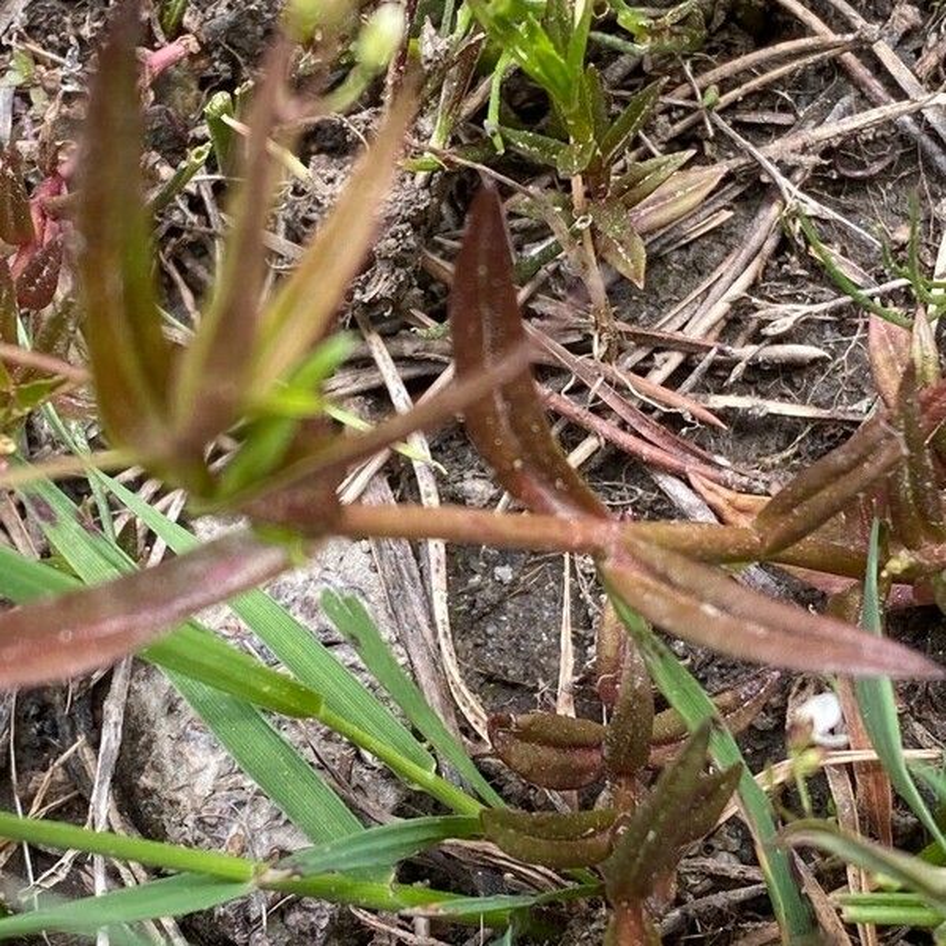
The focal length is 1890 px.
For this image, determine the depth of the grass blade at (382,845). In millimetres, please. 110
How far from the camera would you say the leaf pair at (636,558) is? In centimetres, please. 9.7
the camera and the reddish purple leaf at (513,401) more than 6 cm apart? yes
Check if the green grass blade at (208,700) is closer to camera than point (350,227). no
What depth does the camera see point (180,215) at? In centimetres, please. 14.6
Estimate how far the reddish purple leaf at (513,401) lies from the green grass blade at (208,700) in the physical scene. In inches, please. 1.2
